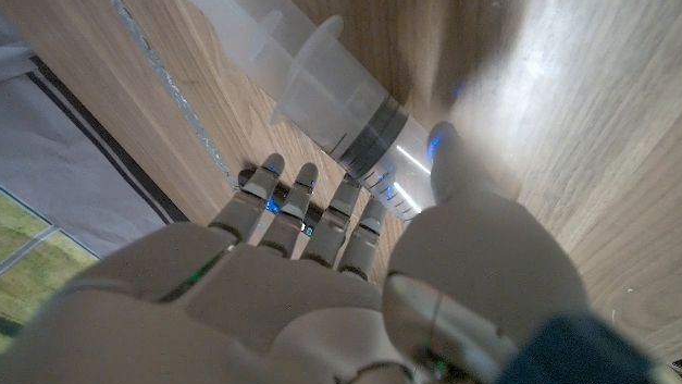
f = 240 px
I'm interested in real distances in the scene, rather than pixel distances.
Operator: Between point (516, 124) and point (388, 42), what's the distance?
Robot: Estimated: 7.9 centimeters.
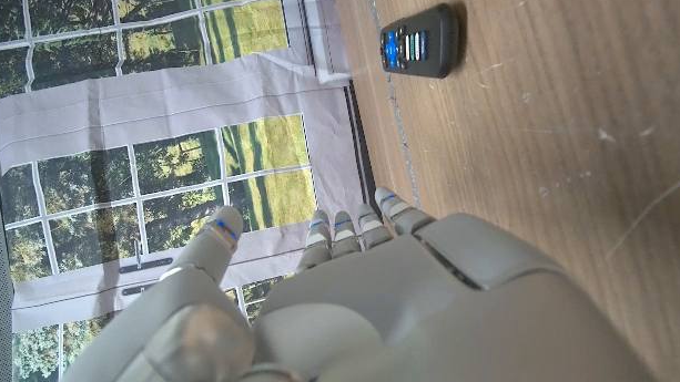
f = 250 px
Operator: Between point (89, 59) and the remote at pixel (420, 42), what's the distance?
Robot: Estimated: 75.5 centimeters.
